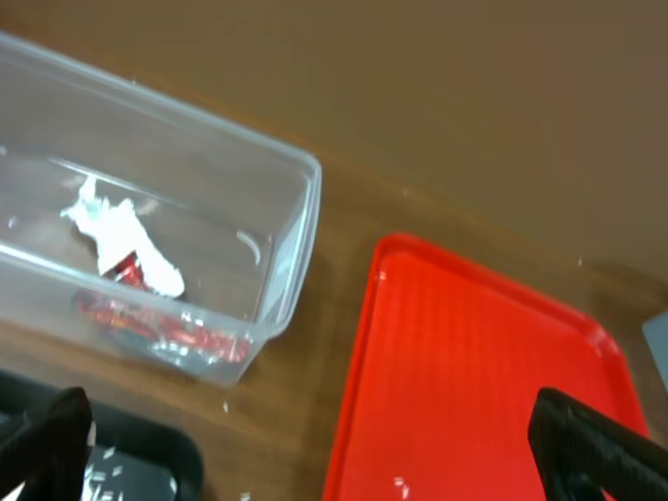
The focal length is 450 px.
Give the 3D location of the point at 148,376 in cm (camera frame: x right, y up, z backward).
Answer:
(-12.7, -8.6, -30.3)

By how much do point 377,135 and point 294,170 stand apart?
21.2 centimetres

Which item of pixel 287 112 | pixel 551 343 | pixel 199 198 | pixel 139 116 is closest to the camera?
pixel 139 116

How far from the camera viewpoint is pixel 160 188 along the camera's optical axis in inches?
15.86

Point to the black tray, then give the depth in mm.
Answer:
[148,452], 261 mm

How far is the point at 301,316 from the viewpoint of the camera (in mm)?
386

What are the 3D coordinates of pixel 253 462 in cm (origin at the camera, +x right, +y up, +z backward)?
(-5.3, -14.0, -29.4)

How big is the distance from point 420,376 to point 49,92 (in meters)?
0.385

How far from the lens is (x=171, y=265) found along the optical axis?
1.210ft

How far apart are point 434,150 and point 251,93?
23.3cm

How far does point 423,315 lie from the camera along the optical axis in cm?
44.0

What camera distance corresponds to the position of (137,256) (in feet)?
1.044

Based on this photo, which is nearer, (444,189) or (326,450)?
(326,450)

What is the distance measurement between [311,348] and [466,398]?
0.144 metres

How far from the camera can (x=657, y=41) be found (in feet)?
1.466

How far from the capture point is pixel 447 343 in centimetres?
42.9

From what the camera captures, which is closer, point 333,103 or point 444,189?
point 333,103

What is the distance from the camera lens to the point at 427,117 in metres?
0.531
